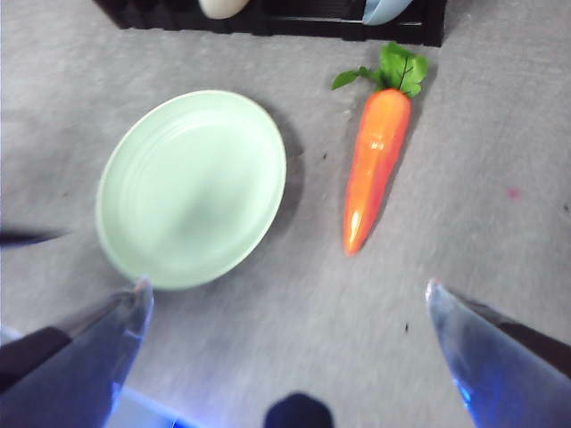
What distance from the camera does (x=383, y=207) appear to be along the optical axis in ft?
1.119

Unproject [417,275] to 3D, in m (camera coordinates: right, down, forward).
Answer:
(0.097, 0.049, 0.316)

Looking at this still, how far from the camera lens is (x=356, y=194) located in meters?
0.326

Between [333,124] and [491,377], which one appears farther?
[333,124]

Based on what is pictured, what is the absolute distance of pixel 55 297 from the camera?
408 mm

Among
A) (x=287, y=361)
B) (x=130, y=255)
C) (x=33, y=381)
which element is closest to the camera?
(x=33, y=381)

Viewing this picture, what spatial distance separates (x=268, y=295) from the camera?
34.6cm

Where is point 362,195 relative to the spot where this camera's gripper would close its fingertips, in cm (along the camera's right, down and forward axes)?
(5.6, -4.0, 19.0)

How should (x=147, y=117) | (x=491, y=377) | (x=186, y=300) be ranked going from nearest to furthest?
(x=491, y=377) < (x=186, y=300) < (x=147, y=117)

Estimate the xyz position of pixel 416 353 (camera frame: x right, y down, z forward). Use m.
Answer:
(0.091, 0.105, 0.299)

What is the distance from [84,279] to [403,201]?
1.043ft

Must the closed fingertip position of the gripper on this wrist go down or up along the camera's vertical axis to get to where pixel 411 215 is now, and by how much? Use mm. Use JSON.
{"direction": "up", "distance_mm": 24}

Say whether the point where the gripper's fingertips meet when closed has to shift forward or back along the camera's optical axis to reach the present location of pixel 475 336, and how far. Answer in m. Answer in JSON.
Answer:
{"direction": "back", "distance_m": 0.030}

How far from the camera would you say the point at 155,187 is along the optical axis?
0.413 m

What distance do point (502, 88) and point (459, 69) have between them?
0.136 ft

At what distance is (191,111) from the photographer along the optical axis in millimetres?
423

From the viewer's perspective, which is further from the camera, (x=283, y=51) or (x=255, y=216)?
(x=283, y=51)

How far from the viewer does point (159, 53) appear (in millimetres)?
471

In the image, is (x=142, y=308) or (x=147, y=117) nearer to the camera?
(x=142, y=308)

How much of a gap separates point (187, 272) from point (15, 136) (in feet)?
1.029

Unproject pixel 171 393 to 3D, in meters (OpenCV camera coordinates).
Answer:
(-0.103, 0.154, 0.343)

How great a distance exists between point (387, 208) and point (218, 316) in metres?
0.174

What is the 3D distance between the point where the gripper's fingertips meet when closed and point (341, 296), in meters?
0.203

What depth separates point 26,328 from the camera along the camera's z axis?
16.00 inches

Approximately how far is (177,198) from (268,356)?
17.8 centimetres

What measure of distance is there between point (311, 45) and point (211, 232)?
0.216 meters

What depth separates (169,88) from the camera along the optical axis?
0.451 meters
